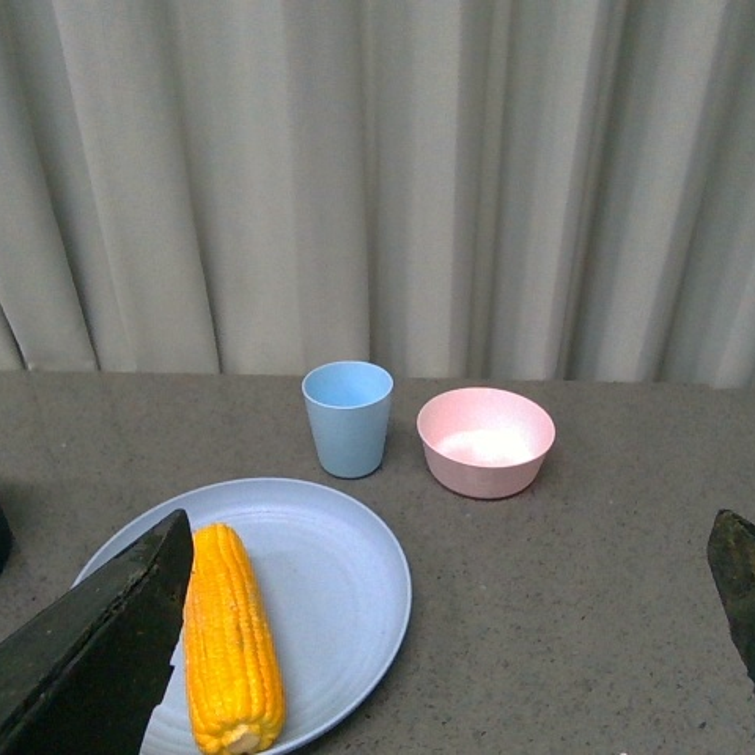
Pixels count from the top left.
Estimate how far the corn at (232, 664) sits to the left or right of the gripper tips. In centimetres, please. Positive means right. -9.3
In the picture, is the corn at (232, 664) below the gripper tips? yes
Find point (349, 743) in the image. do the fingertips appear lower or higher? higher
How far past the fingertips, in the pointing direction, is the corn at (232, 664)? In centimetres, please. 14.2
